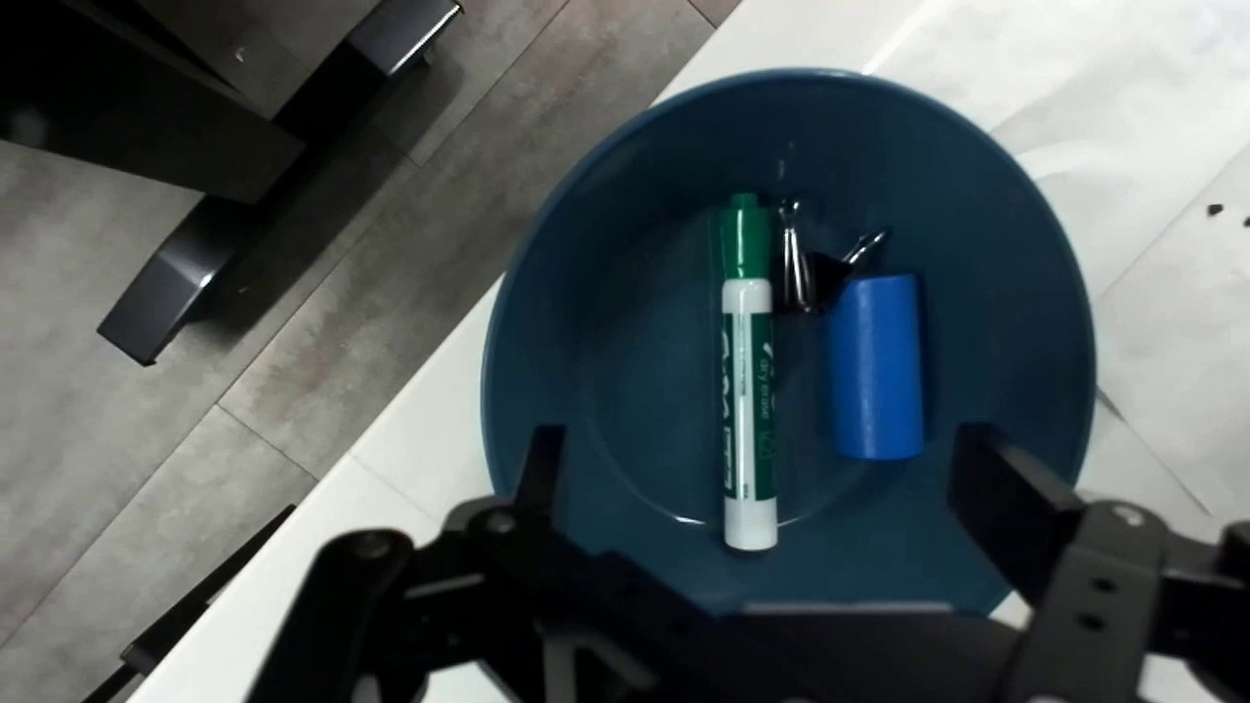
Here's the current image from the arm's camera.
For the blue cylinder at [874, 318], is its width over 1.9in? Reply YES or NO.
NO.
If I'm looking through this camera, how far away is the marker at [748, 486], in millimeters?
Estimated at 242mm.
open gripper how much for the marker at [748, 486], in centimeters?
1.7cm
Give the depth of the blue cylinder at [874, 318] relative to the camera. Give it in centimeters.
About 23.4cm.
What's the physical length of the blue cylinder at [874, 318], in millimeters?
It measures roughly 60mm.
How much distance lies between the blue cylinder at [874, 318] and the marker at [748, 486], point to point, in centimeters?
7.0cm or so.
